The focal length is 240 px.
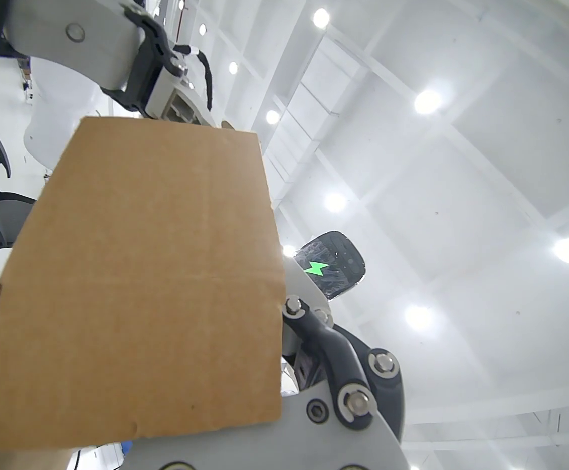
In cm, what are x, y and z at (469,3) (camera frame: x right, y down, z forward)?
(305.8, -380.2, 379.5)

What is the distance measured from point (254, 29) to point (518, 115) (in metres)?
5.777

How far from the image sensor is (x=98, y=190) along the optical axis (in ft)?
0.247

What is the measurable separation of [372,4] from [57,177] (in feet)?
21.678

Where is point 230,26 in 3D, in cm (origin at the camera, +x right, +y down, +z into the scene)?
(-137.5, -539.6, 604.6)

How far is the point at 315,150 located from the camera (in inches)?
248.77

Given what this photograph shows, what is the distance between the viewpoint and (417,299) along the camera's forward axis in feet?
16.847

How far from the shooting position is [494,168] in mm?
4089

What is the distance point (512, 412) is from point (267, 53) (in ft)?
29.871

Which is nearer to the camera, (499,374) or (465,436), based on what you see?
(499,374)

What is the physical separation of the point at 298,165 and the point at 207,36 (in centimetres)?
442.2

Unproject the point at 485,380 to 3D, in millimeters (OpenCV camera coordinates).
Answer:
(3854, 2775, 4461)

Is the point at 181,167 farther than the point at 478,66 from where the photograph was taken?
No

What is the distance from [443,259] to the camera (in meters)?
4.755

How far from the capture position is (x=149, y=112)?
12.6 cm

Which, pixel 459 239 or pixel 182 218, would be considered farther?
pixel 459 239

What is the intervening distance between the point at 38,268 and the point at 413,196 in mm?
5578

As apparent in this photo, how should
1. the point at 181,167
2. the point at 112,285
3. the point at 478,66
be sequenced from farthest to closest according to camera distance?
the point at 478,66 → the point at 181,167 → the point at 112,285

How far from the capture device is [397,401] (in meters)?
0.066

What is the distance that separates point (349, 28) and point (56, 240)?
6.666m

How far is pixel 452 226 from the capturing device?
4.592 m

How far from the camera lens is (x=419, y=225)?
4933 mm

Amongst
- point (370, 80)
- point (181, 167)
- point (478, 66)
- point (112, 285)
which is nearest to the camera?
point (112, 285)
